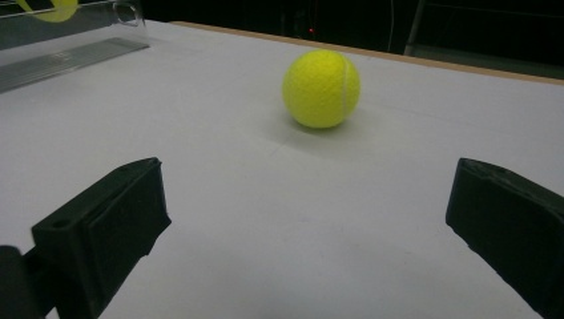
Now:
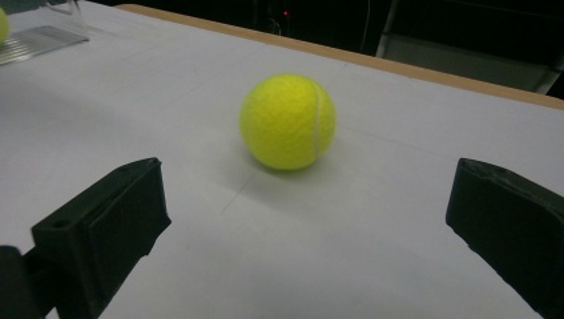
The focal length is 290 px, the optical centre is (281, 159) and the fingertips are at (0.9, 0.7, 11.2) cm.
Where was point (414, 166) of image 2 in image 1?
[432, 129]
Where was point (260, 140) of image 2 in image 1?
[299, 98]
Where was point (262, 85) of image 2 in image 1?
[301, 57]
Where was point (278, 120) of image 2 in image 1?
[314, 81]
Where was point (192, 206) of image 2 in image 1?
[245, 152]
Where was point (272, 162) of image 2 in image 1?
[308, 120]
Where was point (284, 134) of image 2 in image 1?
[319, 92]
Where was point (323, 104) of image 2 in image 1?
[350, 70]
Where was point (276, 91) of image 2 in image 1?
[312, 59]
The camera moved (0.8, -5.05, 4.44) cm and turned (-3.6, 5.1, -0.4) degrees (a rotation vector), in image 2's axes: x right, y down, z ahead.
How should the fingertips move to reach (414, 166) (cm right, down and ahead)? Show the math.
Same point in image 1: (432, 129)
Lens distortion: small
Corrected for the turn = (432, 129) rotated by (3.6, -5.1, 0.4) degrees = (402, 113)
Shift in y = 113 - 166 = -53 px
Pixels from centre = 113 - 159 = -46 px
Depth = (focal length * move down - pixels from centre * move ahead) / shift = (290 * (-5.05) - (-46) * 4.44) / (-53) = (-1464.5 - (-204.24)) / (-53) = -1260.26 / (-53) = 23.8 cm
Right of the camera = (x - centre x) * depth / focal length = (414 - 281) * 23.8 / 290 = 10.9 cm
Down from the camera = (y - centre y) * depth / focal length = (166 - 159) * 23.8 / 290 = 0.6 cm
From the fingertips = (right, down, depth) - fingertips = (10.9, 0.6, 23.8) - (0.9, 0.7, 11.2) = (10.0, -0.1, 12.6) cm
Is that point where the fingertips would close? no
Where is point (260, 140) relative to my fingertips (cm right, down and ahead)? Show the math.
Same point in image 1: (299, 98)
Lens distortion: small
Corrected for the turn = (299, 98) rotated by (3.6, -5.1, 0.4) degrees = (274, 79)
Shift in y = 79 - 140 = -61 px
Pixels from centre = 79 - 159 = -80 px
Depth = (focal length * move down - pixels from centre * move ahead) / shift = (290 * (-5.05) - (-80) * 4.44) / (-61) = (-1464.5 - (-355.2)) / (-61) = -1109.3 / (-61) = 18.2 cm
Right of the camera = (x - centre x) * depth / focal length = (260 - 281) * 18.2 / 290 = -1.3 cm
Down from the camera = (y - centre y) * depth / focal length = (140 - 159) * 18.2 / 290 = -1.2 cm
From the fingertips = (right, down, depth) - fingertips = (-1.3, -1.2, 18.2) - (0.9, 0.7, 11.2) = (-2.2, -1.9, 7.0) cm
Is that point where the fingertips would close? no
